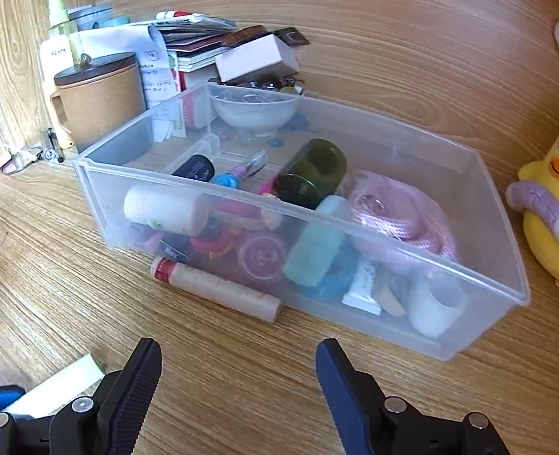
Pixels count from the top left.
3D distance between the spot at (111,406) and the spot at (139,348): 0.03 metres
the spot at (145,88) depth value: 0.30 metres
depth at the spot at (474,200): 0.19 metres
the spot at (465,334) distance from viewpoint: 0.13 metres
